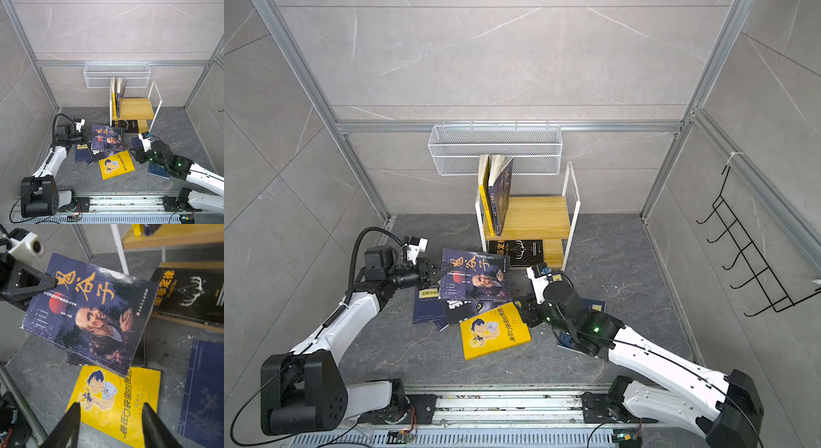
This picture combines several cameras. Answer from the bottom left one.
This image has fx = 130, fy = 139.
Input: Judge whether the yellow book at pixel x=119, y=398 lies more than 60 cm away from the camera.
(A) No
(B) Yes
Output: (A) No
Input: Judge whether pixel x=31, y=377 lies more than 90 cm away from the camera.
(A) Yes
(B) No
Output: (B) No
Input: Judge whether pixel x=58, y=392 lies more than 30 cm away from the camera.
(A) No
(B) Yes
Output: (B) Yes
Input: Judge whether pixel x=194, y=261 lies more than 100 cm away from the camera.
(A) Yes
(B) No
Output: (B) No
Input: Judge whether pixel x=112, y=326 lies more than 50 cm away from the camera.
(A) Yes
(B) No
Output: (B) No
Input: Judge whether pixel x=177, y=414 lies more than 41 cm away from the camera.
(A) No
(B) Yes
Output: (A) No
